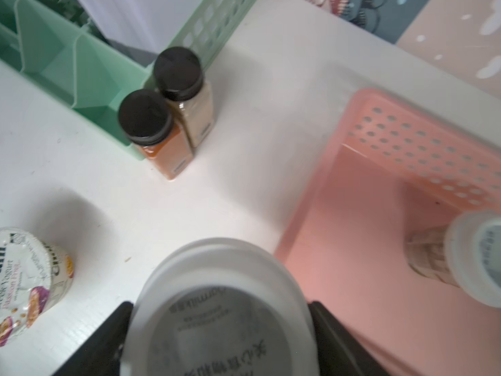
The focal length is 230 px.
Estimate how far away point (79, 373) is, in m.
0.061
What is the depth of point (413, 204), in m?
0.271
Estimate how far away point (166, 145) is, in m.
0.204
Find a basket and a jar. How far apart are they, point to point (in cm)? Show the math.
Basket: pixel (45, 39), depth: about 27.1 cm
Jar: pixel (151, 128), depth: about 18.2 cm
Gap in the image plane: about 19.3 cm
Depth gap = 27.1 - 18.2 = 8.9 cm
Distance = sqrt(gap in the image plane^2 + depth gap^2) = sqrt(19.3^2 + 8.9^2) = 21.3 cm
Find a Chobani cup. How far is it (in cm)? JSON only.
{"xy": [8, 278], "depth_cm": 20.7}
